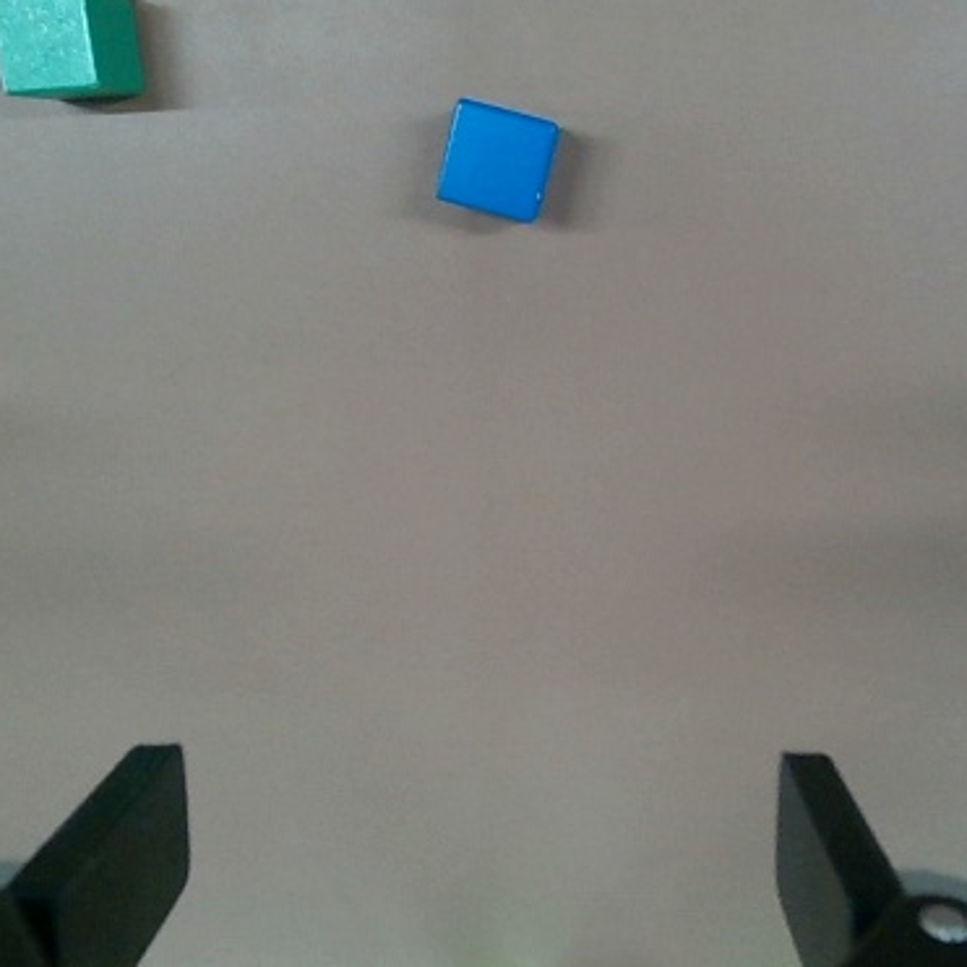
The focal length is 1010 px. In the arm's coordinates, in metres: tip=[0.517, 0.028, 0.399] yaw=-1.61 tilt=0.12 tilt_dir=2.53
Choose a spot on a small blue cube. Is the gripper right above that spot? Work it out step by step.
Small blue cube: pixel (496, 165)
Going straight down, the gripper lands at: (579, 362)
Gap right in the image ~ -0.037 m
Gap up in the image ~ 0.106 m
Image right, in the arm's axes = (cos(yaw), sin(yaw)) = (cos(-1.61), sin(-1.61)) = (-0.039, -0.999)
Image up, in the arm's axes = (-sin(yaw), cos(yaw)) = (0.999, -0.039)
Move = gap right * image right + gap up * image up = -0.037 * (-0.039, -0.999) + 0.106 * (0.999, -0.039) = (0.107, 0.033) m
New position = tip + move = (0.517, 0.028) + (0.107, 0.033) = (0.624, 0.061) m
Length of the move = sqrt(0.107**2 + 0.033**2) = 0.112 m
Lined up (within 0.02 m)? 0.112 >= 0.02, so no
